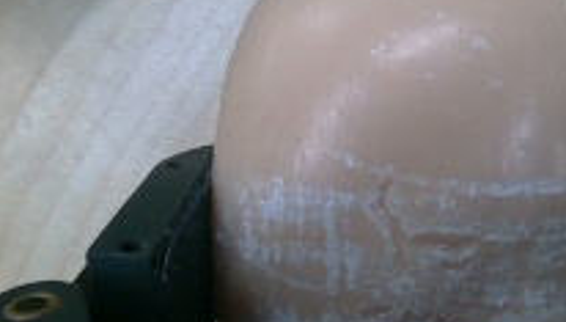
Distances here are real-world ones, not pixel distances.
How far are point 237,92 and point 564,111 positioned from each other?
0.039 metres

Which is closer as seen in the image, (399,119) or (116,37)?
(399,119)

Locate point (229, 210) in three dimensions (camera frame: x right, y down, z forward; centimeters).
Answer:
(-0.6, 0.6, 7.5)

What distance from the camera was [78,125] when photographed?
0.137 meters

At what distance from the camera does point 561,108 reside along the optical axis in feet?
0.222

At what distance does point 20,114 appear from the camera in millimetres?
138

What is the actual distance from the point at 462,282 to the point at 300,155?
0.078ft

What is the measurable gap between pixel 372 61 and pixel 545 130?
0.071 feet

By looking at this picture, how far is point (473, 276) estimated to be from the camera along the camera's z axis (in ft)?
0.219

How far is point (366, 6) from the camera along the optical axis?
6.8 cm

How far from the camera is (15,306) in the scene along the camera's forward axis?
0.069 metres

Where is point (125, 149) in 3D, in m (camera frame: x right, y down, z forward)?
(-0.035, -0.002, 0.136)

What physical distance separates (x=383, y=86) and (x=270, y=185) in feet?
0.056

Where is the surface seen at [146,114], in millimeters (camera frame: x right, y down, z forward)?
(-29, -10, 135)

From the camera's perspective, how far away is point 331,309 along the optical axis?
0.229 ft

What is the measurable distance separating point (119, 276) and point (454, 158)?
0.039 metres

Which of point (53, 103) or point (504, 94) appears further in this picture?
point (53, 103)

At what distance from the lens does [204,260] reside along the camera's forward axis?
80 mm

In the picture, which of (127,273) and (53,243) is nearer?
(127,273)

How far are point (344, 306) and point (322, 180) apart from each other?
0.015 meters

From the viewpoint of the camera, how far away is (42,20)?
0.442 feet
